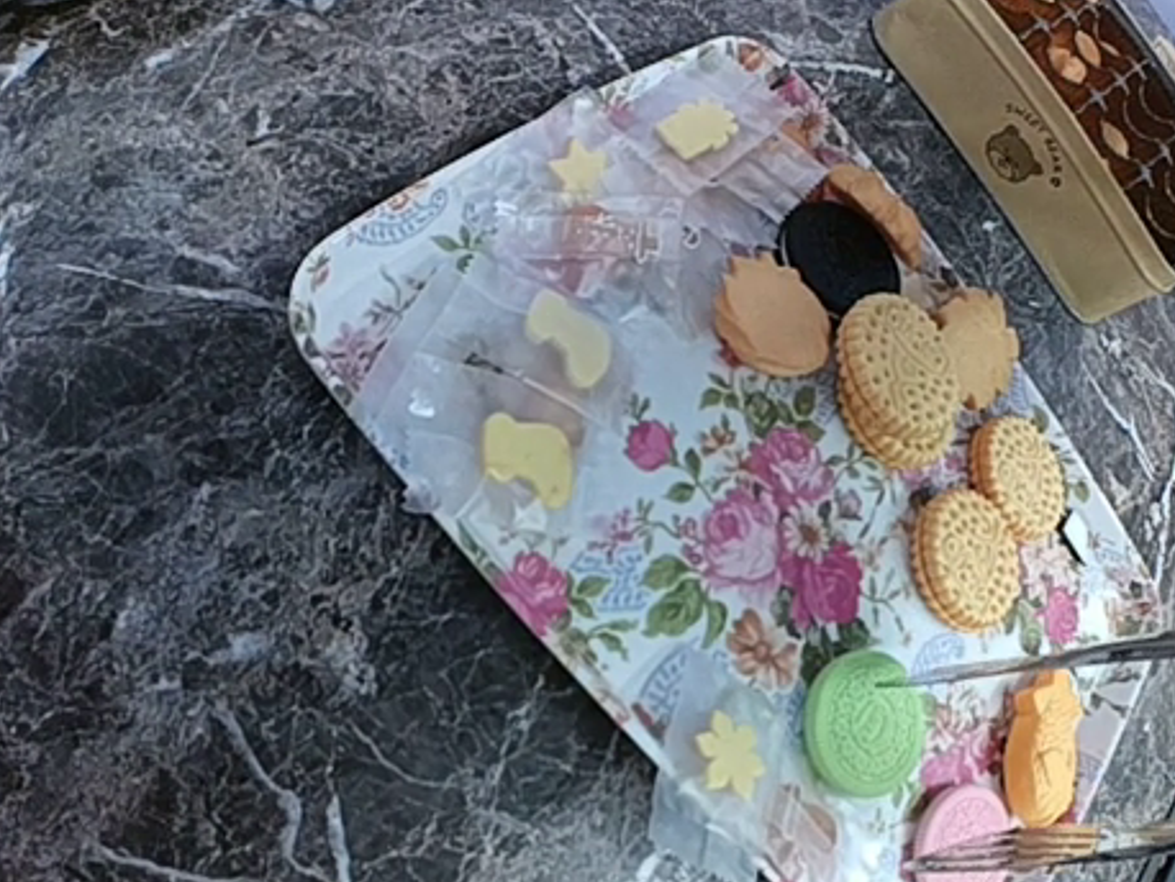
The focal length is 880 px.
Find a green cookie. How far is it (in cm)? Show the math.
Location: (863, 729)
Edges: (865, 652), (865, 796)
Apparent size = 796 - 652 = 144 px
Real size ~ 4.3 cm
Distance from the camera = focal length * real size / apparent size = 880 * 4.3 / 144 = 26.3 cm
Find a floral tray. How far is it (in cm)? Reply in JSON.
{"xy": [737, 537], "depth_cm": 25.1}
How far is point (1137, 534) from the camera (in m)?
0.368
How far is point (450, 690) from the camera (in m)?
0.207
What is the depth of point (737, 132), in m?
0.262
